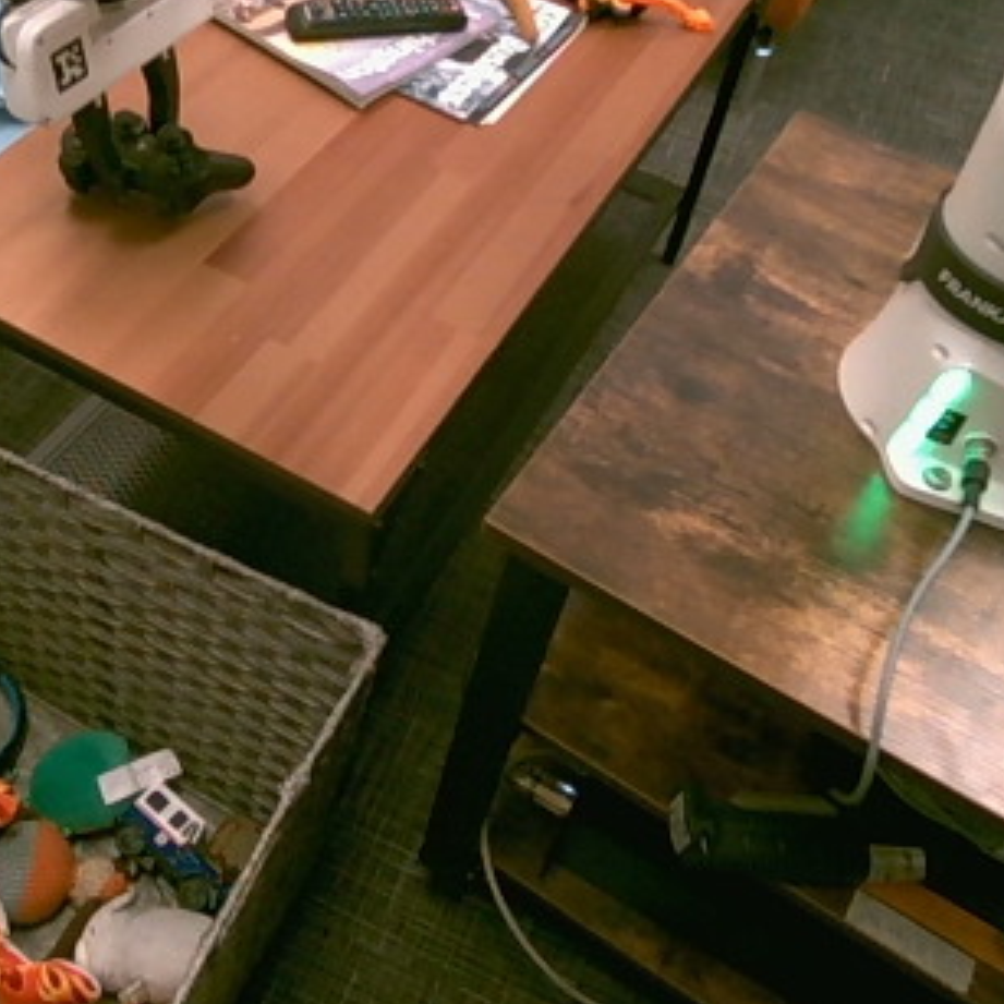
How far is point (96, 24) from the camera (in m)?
0.91
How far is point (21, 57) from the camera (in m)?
0.87
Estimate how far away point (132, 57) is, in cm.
94.5
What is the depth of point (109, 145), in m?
0.97
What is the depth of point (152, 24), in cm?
95.0
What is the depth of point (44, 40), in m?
0.87
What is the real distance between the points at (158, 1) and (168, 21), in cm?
1.8
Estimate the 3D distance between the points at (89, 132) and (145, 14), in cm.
9.7
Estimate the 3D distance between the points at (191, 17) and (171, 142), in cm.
10.1
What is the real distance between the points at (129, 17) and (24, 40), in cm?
9.7
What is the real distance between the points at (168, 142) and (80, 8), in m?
0.17
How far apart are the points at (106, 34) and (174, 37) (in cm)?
7.2
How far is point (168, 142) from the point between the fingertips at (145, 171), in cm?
3.0
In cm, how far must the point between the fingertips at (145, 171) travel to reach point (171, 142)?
3.2
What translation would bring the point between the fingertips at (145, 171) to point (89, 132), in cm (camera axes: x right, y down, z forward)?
-3.0, -2.0, -6.6
